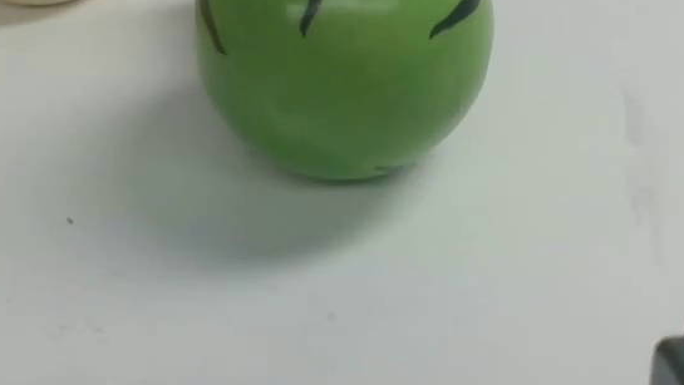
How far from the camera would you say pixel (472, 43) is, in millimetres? 272 millimetres
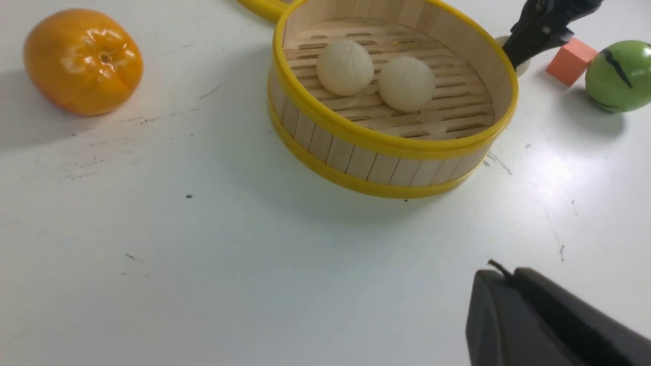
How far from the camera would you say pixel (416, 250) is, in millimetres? 368 millimetres
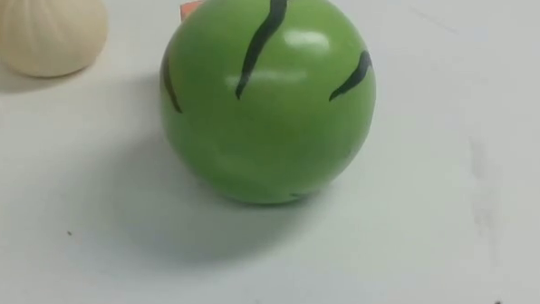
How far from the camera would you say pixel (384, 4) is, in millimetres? 405 millimetres
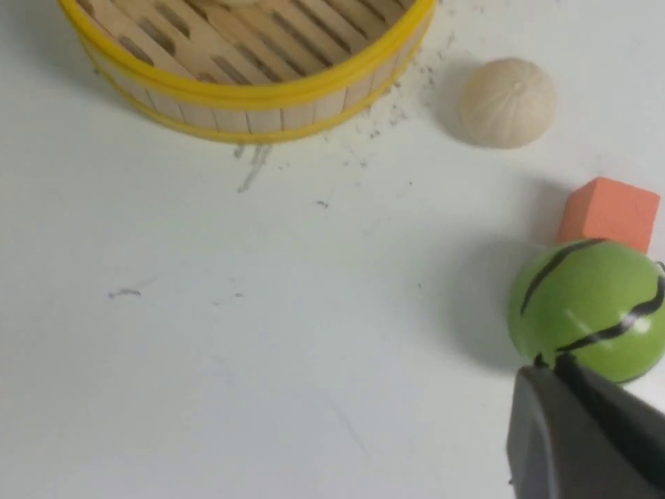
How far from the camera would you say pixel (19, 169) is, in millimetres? 367 millimetres
